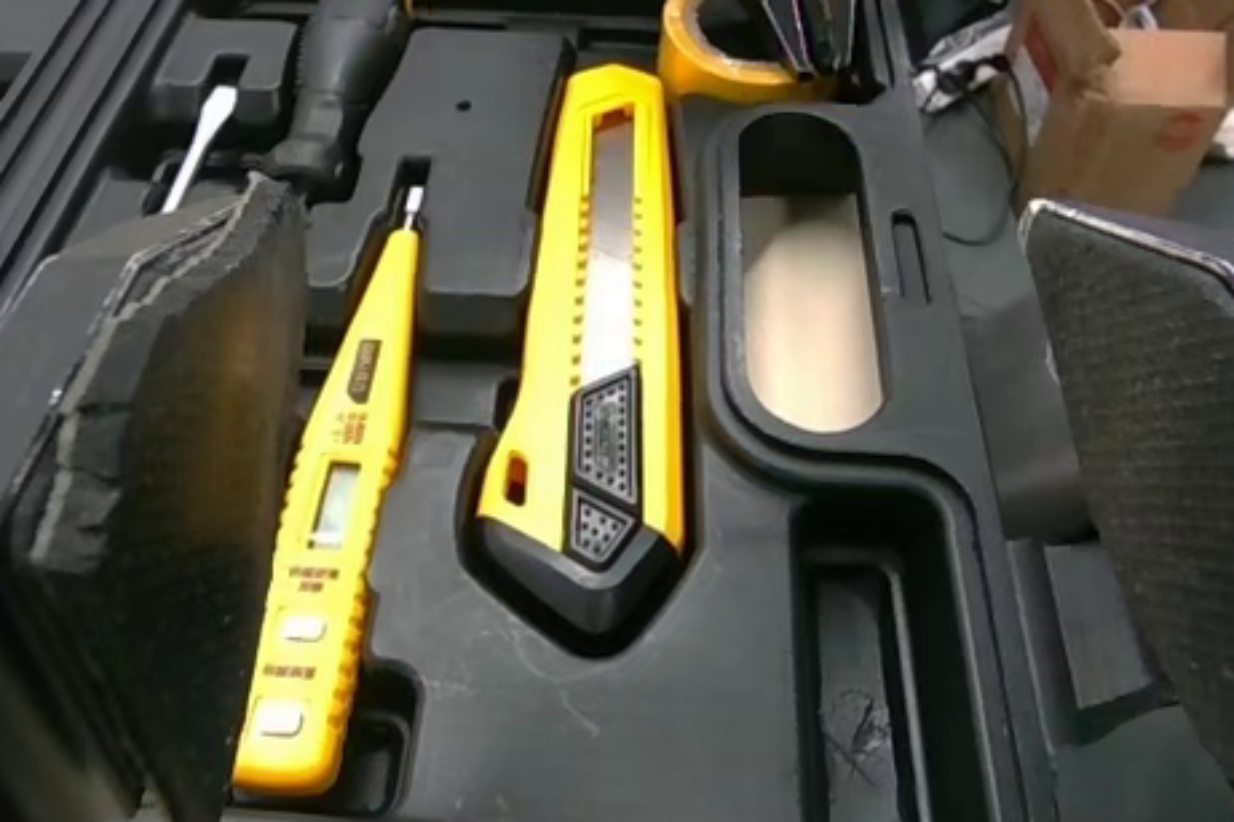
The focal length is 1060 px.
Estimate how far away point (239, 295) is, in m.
0.076
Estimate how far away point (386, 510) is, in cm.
17.7
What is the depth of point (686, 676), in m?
0.157
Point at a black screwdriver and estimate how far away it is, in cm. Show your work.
Pixel: (351, 41)
Edge pixels: (297, 58), (382, 90)
Apparent size = sqrt((382 - 297)^2 + (90 - 58)^2) = 91 px
True size: about 2.1 cm
Depth = focal length * true size / apparent size = 1060 * 2.1 / 91 = 24.5 cm
